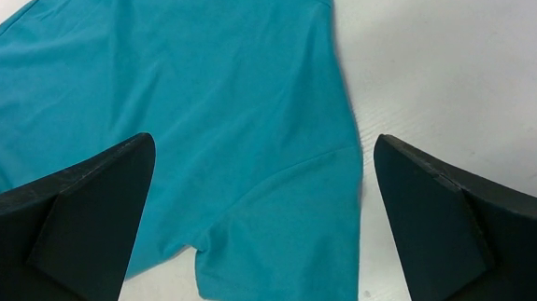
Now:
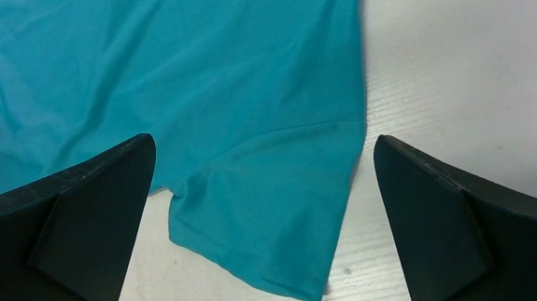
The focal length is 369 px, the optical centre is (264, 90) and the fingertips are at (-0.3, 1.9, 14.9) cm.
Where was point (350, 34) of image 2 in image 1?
[331, 72]
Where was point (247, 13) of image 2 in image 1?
[239, 71]
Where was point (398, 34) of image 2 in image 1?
[369, 71]
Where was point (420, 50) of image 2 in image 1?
[389, 82]
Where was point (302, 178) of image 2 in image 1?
[314, 209]
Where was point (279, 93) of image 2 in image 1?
[279, 135]
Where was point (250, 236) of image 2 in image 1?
[278, 273]
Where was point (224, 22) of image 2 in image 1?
[219, 83]
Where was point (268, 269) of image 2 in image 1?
out of view
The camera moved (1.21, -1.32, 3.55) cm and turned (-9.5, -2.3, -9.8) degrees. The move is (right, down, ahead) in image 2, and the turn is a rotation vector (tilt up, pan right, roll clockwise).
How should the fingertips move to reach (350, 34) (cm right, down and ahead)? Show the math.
In image 1: (331, 72)
Lens distortion: small, but the point shifts too little to triangulate reliably
Estimated depth: about 27.6 cm
Right of the camera = (x - centre x) * depth / focal length = (350 - 264) * 27.6 / 369 = 6.4 cm
Down from the camera = (y - centre y) * depth / focal length = (34 - 90) * 27.6 / 369 = -4.2 cm
Offset = (right, down, depth) - fingertips = (6.4, -4.2, 27.6) - (-0.3, 1.9, 14.9) = (6.7, -6.1, 12.7) cm
If I closed now, would that point be between the fingertips? no
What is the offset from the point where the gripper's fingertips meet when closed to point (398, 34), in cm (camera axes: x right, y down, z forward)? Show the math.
In image 1: (369, 71)
Lens distortion: small
Without the rotation = (369, 71) rotated by (9.5, 2.3, 9.8) degrees = (394, 28)
Shift in y = 28 - 34 = -6 px, too small to triangulate
Estimated depth: about 26.3 cm
Right of the camera = (x - centre x) * depth / focal length = (398 - 264) * 26.3 / 369 = 9.6 cm
Down from the camera = (y - centre y) * depth / focal length = (34 - 90) * 26.3 / 369 = -4.0 cm
Offset = (right, down, depth) - fingertips = (9.6, -4.0, 26.3) - (-0.3, 1.9, 14.9) = (9.9, -5.9, 11.4) cm
If I closed now, would that point be between the fingertips? no
